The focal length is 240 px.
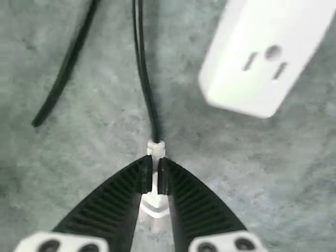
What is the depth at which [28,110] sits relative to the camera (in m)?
0.116

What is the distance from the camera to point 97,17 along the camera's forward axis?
0.095m

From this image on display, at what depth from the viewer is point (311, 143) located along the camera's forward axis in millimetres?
124

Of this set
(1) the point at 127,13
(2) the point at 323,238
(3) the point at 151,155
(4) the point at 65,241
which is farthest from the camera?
(2) the point at 323,238

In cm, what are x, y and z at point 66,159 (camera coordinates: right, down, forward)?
(-5.8, 1.8, 13.0)

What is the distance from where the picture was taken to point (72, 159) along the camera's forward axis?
0.130m

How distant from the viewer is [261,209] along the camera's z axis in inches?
5.80

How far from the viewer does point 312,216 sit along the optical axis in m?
0.151

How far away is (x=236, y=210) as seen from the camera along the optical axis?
0.487 ft

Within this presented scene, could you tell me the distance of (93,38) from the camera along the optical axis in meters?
0.099

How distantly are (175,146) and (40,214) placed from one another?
0.101 m

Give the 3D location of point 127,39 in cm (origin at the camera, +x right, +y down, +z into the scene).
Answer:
(-1.9, -3.6, 10.0)

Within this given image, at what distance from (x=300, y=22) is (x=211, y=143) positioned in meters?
0.067

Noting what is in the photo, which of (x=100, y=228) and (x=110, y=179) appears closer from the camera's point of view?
(x=100, y=228)

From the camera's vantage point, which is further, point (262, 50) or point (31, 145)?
point (31, 145)

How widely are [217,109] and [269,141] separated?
3.4cm

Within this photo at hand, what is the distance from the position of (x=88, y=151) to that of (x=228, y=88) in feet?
0.268

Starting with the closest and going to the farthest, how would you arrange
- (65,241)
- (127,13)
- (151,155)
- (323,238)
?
(65,241) < (127,13) < (151,155) < (323,238)

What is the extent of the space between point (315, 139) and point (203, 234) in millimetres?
80

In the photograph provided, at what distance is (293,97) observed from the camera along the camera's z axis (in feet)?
0.366

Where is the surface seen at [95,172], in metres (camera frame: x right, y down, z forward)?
(-0.044, 0.026, 0.134)

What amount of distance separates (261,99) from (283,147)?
4.6cm

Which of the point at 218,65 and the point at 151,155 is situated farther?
the point at 151,155
